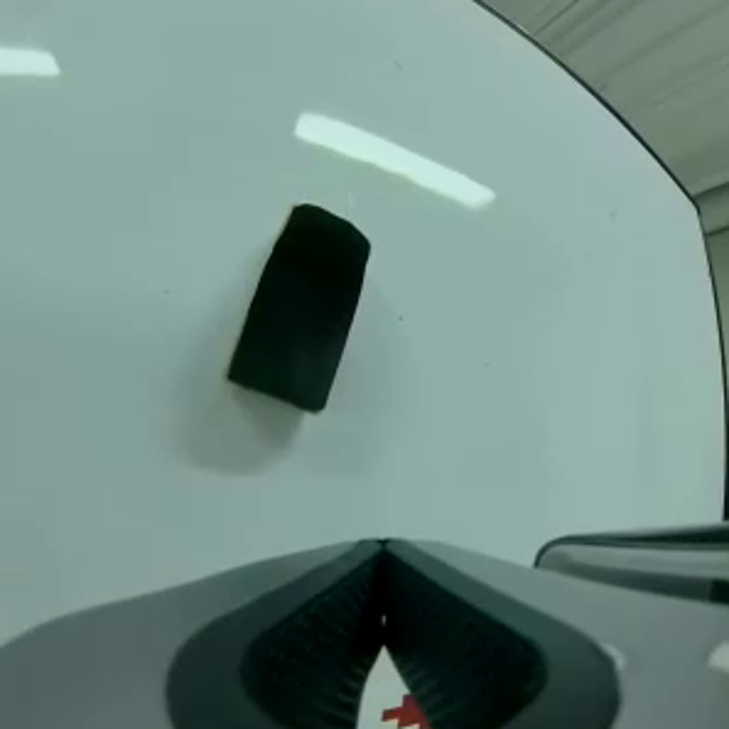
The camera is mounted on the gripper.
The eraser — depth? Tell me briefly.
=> The range from the camera to the eraser is 0.198 metres.
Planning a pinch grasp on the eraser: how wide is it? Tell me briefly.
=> The eraser is approximately 0.056 metres in width.
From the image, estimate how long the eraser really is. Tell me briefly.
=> The span of the eraser along its longest direction is 0.109 metres.
